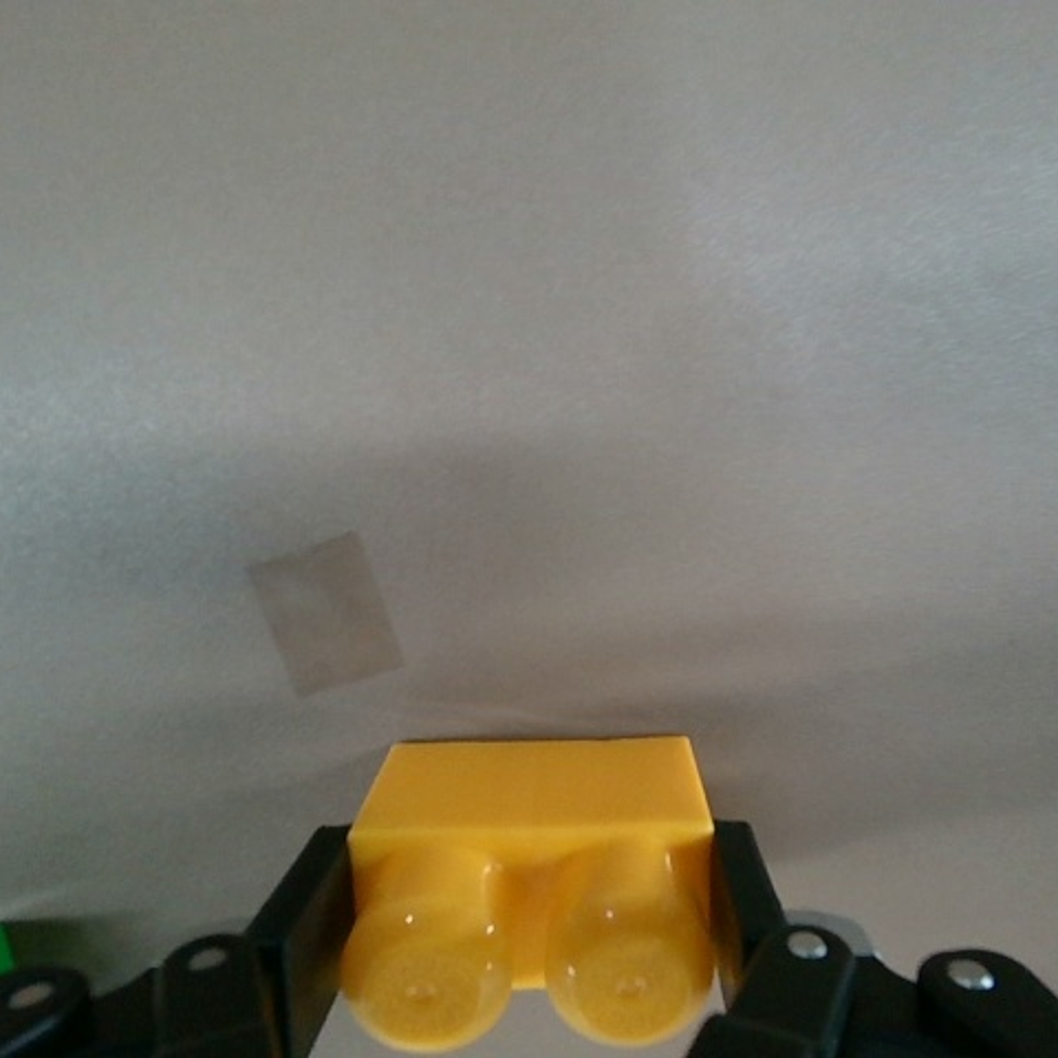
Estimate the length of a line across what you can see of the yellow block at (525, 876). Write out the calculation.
True span ≈ 4.6 cm
Opposite edges: (522, 740), (529, 985)
Apparent span = √((529 − 522)² + (985 − 740)²) = 245 px
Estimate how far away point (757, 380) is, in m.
0.170
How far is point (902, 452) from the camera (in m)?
0.173
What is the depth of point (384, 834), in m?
0.145
